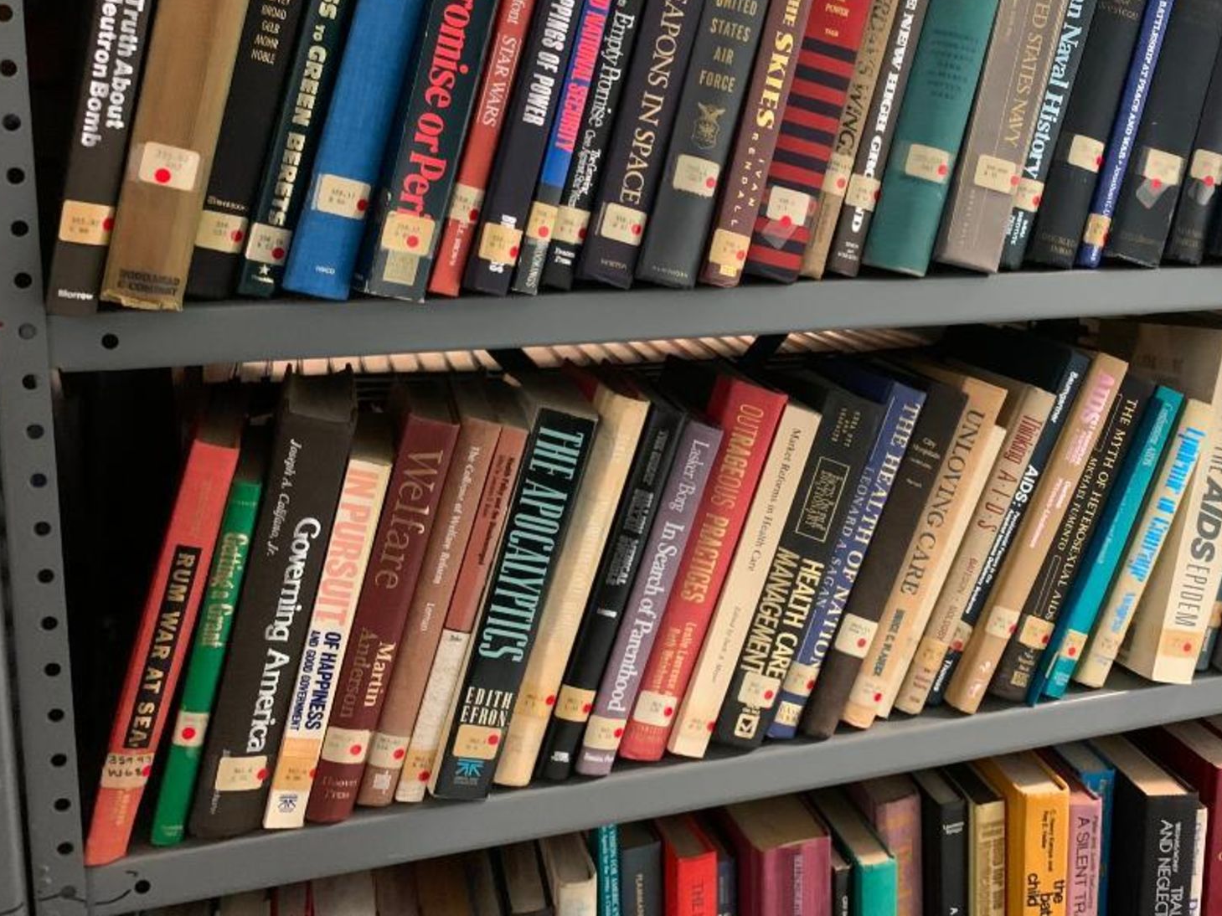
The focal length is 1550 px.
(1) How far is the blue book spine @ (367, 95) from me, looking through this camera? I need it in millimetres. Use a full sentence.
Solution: The camera sees the blue book spine @ (367, 95) at a depth of 785 mm.
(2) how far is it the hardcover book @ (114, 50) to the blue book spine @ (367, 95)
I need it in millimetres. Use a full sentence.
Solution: The distance separating the hardcover book @ (114, 50) and the blue book spine @ (367, 95) is roughly 121 mm.
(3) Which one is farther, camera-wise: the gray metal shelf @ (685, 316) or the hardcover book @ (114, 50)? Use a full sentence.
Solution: Comparing the gray metal shelf @ (685, 316) with the hardcover book @ (114, 50), the object at greater depth is the gray metal shelf.
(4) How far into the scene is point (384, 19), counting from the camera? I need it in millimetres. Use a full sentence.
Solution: Point (384, 19) lies at roughly 781 mm from the camera.
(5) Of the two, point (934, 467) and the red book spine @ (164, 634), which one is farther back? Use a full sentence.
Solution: In terms of distance to the camera, between point (934, 467) and the red book spine @ (164, 634) the larger belongs to point (934, 467).
